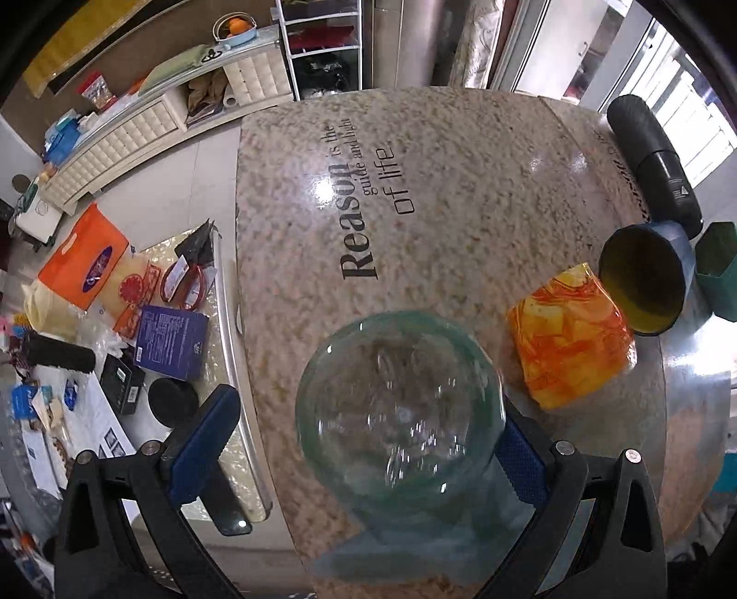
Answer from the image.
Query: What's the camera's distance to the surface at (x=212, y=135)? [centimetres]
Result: Estimated at 115.2 centimetres.
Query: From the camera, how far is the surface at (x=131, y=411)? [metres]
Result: 0.399 metres or so.
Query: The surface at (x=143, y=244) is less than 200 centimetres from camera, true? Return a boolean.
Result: True
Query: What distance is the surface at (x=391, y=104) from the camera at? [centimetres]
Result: Somewhere near 19.8 centimetres.
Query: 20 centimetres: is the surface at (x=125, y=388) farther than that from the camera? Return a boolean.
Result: True
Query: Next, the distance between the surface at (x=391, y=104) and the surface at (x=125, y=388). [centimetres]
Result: ~61.1 centimetres
